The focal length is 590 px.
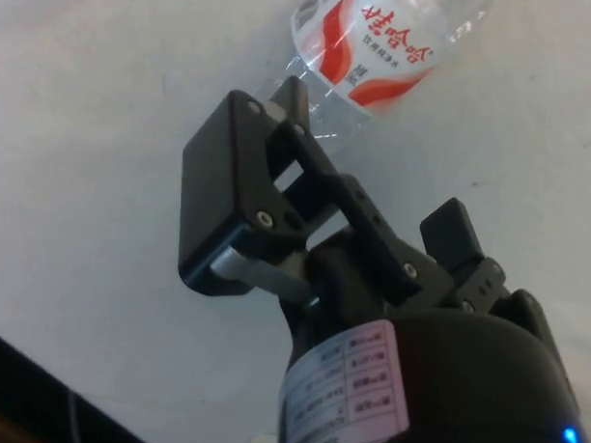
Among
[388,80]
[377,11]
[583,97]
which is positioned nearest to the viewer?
[377,11]

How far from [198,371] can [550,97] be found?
405 millimetres

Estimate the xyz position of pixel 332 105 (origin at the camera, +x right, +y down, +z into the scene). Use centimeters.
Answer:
(1.8, -5.6, 28.3)

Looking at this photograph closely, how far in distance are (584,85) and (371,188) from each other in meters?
0.140

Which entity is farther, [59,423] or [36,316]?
[59,423]

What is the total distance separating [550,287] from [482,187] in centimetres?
12.3

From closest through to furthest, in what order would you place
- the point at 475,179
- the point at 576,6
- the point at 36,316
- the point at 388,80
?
the point at 388,80 < the point at 576,6 < the point at 475,179 < the point at 36,316

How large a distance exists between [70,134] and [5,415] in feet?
1.817

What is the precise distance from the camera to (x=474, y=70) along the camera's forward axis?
0.334 meters

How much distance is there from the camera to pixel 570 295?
1.520 feet

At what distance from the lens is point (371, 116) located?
0.950ft

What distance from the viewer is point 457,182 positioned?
1.284ft

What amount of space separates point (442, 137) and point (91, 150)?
227 mm

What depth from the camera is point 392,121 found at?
1.181 ft

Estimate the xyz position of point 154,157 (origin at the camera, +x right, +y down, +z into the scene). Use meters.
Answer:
(-0.094, -0.042, 0.392)

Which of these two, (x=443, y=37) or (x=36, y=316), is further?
(x=36, y=316)

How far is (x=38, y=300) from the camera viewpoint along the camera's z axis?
512 mm

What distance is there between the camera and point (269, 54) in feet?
1.096

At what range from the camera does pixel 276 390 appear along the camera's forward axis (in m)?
0.596

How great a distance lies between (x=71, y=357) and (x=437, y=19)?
477 mm

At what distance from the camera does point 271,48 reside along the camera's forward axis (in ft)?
1.088

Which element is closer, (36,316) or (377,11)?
(377,11)

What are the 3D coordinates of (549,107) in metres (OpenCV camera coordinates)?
(0.149, -0.067, 0.348)
